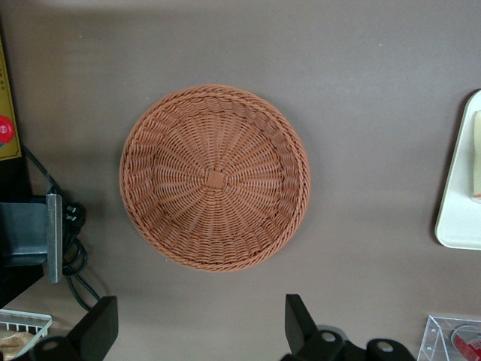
How must the tray at column 458, row 225 translate in the camera frame (left/right, up/down, forward/back) to arrive where the basket at column 216, row 178 is? No need to be exact.
Answer: 41 centimetres left; 8 centimetres up; 0 centimetres back
if the fingers only open to 50 centimetres, is the basket at column 216, row 178 too wide for them? True or false?
Answer: false
